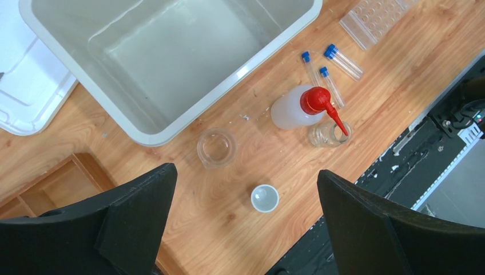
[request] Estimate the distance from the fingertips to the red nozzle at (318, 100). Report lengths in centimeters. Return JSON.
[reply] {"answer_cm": 18.5}
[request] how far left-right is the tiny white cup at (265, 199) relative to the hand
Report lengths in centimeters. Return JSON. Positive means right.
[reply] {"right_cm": 3.0}
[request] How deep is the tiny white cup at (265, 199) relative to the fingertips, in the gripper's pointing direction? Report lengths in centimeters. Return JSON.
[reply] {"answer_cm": 10.6}
